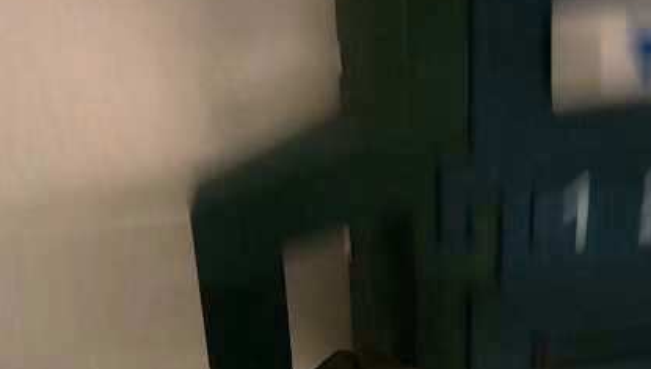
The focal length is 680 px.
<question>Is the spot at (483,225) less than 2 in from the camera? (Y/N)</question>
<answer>N.</answer>
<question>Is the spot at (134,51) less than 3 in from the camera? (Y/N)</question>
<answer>N.</answer>
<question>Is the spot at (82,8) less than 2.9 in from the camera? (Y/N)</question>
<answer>N.</answer>
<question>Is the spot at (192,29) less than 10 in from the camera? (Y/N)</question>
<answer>Y.</answer>
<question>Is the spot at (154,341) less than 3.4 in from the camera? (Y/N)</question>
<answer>N.</answer>
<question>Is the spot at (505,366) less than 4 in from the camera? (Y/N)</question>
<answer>N.</answer>
